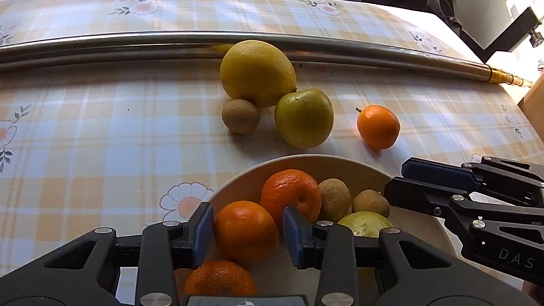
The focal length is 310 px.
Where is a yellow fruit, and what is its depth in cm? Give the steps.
Location: (257, 73)
Opposite edges: (221, 62), (296, 85)
Apparent size = √((296 - 221)² + (85 - 62)²) = 78 px
True size ≈ 6.3 cm
Depth = focal length × true size / apparent size = 310 × 6.3 / 78 = 25.0 cm
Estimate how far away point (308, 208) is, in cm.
17.8
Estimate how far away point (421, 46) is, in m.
0.422
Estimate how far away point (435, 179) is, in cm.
18.0
